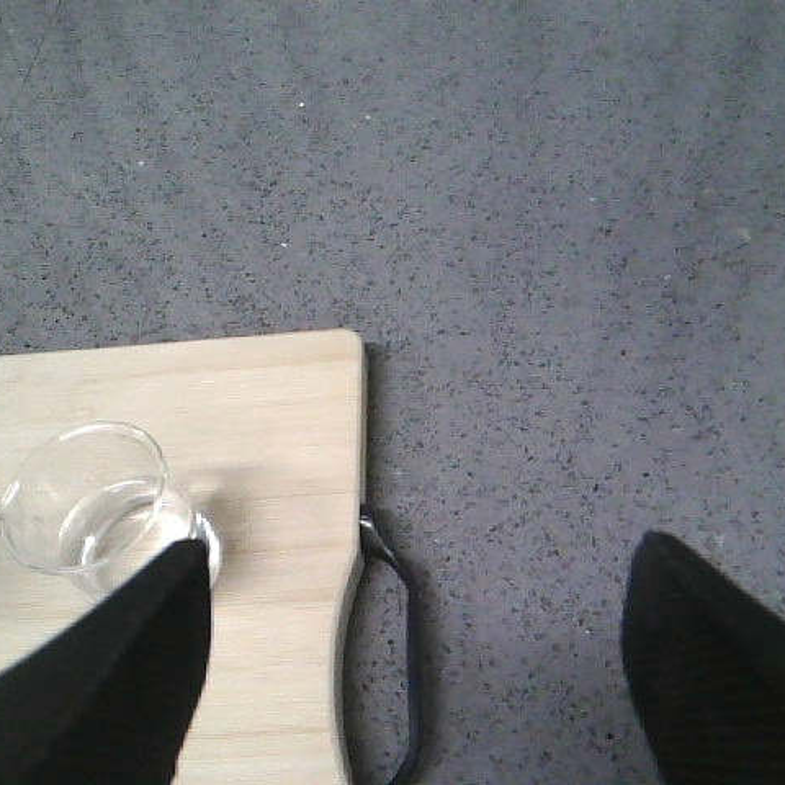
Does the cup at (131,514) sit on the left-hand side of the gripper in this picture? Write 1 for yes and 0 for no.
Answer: 1
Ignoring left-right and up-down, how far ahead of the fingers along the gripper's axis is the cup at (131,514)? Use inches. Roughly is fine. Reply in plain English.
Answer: Along the gripper's pointing direction, the cup at (131,514) lies ahead of the fingertips by 5 inches.
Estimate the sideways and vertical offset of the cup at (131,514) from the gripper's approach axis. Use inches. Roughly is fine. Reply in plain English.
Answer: The in-plane displacement from the gripper axis to the cup at (131,514) amounts to 4 inches left and 3 inches down.
